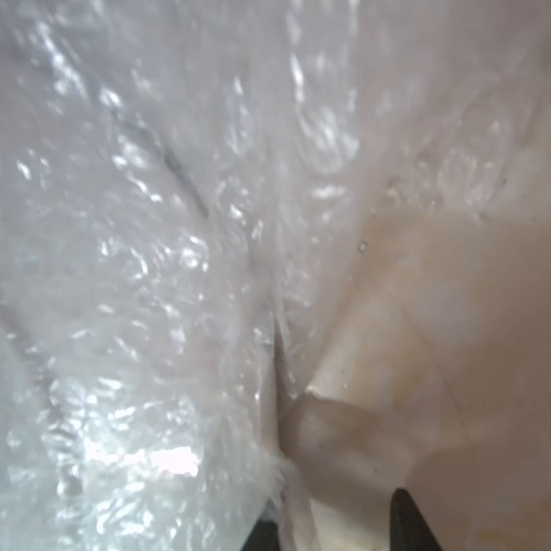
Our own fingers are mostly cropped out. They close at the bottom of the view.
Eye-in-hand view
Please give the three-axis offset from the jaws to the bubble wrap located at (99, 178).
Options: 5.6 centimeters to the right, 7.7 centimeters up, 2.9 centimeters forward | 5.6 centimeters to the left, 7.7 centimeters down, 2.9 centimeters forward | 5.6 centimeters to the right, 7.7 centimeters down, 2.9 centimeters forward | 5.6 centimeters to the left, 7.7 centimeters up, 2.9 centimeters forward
5.6 centimeters to the left, 7.7 centimeters up, 2.9 centimeters forward
